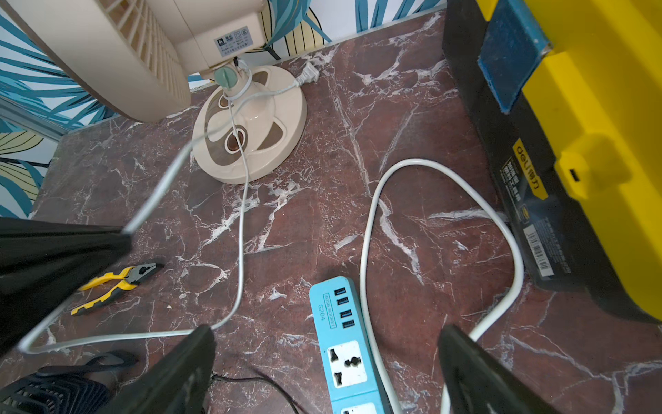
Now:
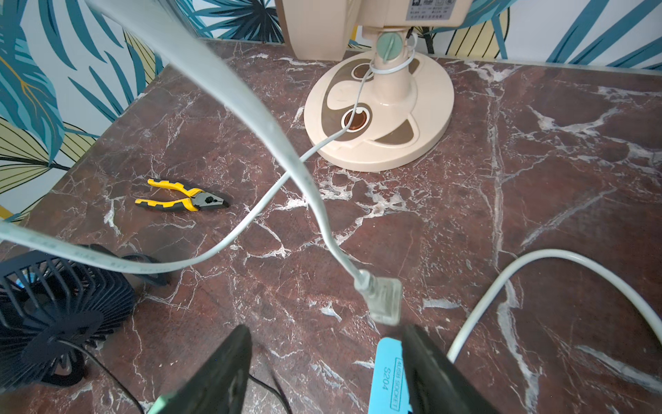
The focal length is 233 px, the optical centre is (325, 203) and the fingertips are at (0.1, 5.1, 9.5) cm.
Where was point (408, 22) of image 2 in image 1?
[225, 57]
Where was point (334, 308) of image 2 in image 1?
[278, 291]
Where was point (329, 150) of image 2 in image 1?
[226, 175]
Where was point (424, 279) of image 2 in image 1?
[330, 230]
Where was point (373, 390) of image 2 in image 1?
[316, 325]
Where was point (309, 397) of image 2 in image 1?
[285, 364]
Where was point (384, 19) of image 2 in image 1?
[205, 63]
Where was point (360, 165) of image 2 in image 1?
[255, 174]
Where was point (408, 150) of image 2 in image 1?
[283, 145]
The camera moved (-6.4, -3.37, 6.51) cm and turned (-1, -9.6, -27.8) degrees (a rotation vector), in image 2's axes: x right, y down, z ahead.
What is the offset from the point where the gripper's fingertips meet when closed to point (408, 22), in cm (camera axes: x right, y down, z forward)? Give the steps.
Match in image 1: (225, 57)
Lens distortion: small, but non-square pixels can throw off triangulation
Estimated depth ≈ 22.9 cm
Right of the camera ≈ 8.2 cm
Down from the camera ≈ -16.6 cm
Offset = (right, down, depth) - fingertips = (8.2, -16.6, 22.9) - (0.1, 5.1, 9.5) = (8.1, -21.7, 13.4) cm
Between the fingers? no
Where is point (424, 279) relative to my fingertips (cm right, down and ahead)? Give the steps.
Match in image 1: (330, 230)
Lens distortion: small
With the camera's turn undone = (330, 230) rotated by (1, 9.6, 27.8) degrees = (355, 235)
Disparity in x = 355 - 424 = -69 px
Pixels from centre = 355 - 325 = 30 px
Depth = (focal length * move right - pixels from centre * move ahead) / disparity = (233 * (-6.4) - 30 * 6.51) / (-69) = (-1491.2 - 195.3) / (-69) = -1686.5 / (-69) = 24.4 cm
Right of the camera ≈ 10.5 cm
Down from the camera ≈ 7.4 cm
Offset = (right, down, depth) - fingertips = (10.5, 7.4, 24.4) - (0.1, 5.1, 9.5) = (10.4, 2.3, 14.9) cm
Between the fingers? no
